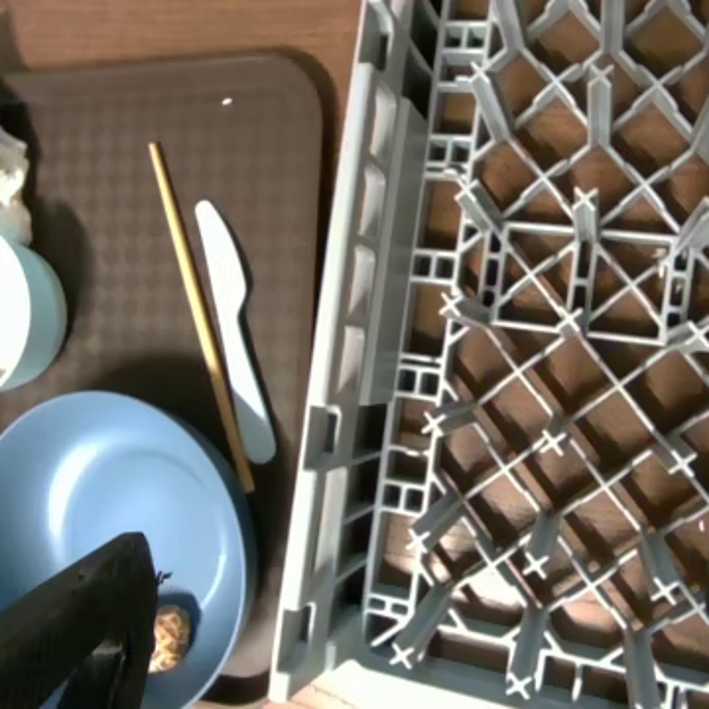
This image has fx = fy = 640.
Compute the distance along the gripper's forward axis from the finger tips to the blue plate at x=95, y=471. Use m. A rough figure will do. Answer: 0.28 meters
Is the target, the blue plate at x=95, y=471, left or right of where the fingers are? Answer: Left
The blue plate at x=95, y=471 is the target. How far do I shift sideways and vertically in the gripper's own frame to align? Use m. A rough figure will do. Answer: Left 0.23 meters, then down 0.18 meters
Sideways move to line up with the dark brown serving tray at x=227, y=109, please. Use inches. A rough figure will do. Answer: Left 6 inches
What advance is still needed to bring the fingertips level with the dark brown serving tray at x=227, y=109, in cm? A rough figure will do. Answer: 38 centimeters
